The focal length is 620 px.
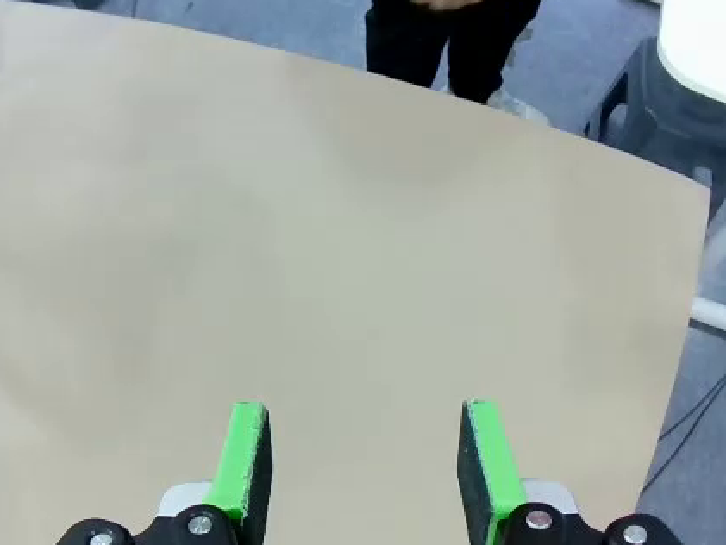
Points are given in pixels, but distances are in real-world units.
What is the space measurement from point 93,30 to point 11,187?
225 millimetres

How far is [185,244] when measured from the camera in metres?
0.575

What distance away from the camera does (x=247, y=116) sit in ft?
2.030

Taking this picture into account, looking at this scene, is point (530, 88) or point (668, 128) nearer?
point (668, 128)

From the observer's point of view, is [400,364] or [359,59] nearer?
[400,364]

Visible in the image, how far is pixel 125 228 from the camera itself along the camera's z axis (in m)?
0.586

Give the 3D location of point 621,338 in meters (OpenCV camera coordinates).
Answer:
(0.228, 0.057, 0.515)

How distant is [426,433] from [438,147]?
0.883 feet

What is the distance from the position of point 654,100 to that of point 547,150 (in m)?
0.716

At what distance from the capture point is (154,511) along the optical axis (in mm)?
492

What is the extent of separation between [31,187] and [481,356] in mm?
500

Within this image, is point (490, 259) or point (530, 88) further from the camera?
point (530, 88)

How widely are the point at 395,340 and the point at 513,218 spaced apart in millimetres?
157

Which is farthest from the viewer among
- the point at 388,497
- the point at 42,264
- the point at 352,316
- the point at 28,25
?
the point at 28,25

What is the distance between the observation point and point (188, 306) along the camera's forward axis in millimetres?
554

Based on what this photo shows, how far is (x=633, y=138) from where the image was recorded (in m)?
1.193

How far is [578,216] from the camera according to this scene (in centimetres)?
55.7

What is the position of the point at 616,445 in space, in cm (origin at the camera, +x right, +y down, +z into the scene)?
(21.5, 14.5, 48.4)

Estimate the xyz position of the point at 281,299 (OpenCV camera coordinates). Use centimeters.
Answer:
(-7.2, 2.4, 54.9)

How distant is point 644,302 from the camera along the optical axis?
52.4cm

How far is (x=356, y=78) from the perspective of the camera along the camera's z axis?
0.626 metres

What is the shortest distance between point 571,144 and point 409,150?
0.161m

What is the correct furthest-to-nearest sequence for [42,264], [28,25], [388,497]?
[28,25] > [42,264] > [388,497]
